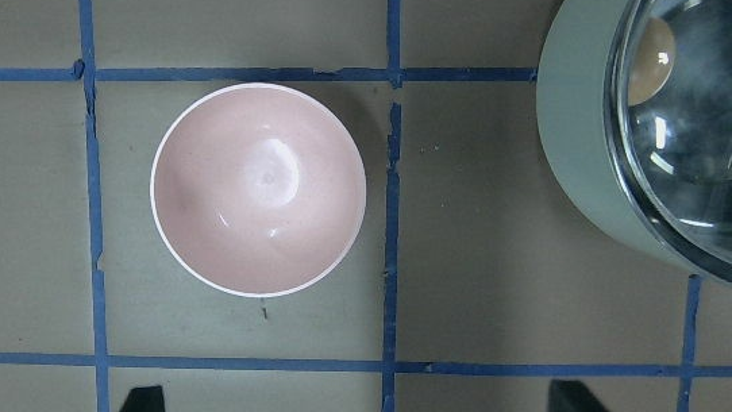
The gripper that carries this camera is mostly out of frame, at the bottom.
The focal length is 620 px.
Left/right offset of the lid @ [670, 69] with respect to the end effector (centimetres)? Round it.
right by 22 centimetres
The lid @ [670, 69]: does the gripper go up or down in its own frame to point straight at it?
up
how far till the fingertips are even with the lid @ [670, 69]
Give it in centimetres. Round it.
~25 centimetres
